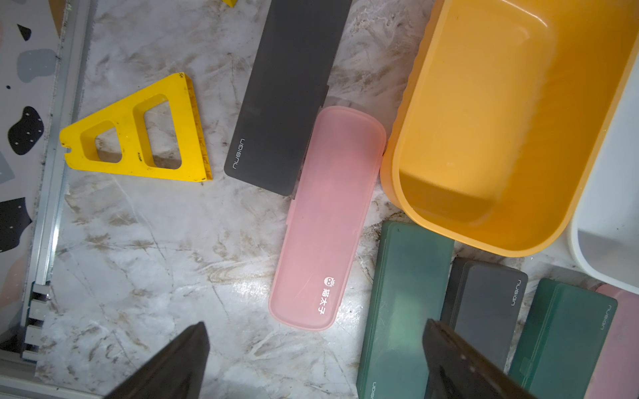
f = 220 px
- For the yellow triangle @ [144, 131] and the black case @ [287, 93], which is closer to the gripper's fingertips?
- the black case
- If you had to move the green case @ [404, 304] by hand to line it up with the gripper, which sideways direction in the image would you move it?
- left
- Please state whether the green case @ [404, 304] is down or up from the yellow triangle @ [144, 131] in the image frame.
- down
